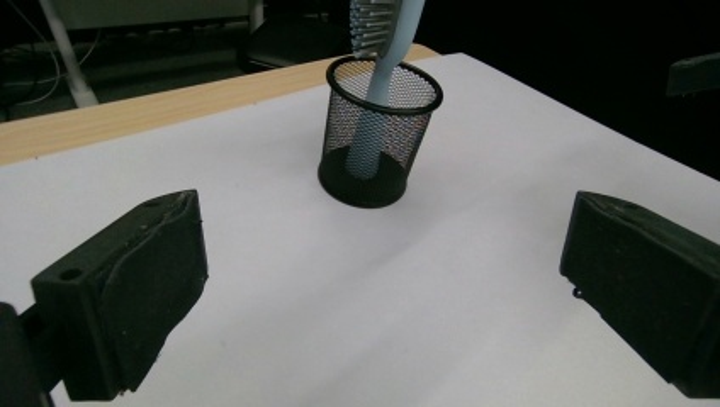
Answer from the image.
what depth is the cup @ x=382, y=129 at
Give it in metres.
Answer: Estimated at 0.264 m.
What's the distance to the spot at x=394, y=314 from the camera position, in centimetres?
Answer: I'd estimate 25.1 cm.
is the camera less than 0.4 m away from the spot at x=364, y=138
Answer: Yes
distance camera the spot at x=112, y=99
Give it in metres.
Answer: 1.428 m from the camera.
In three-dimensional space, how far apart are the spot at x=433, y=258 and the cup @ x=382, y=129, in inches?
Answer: I'd say 4.3 in.
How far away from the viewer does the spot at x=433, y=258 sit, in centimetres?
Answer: About 29.3 cm from the camera.
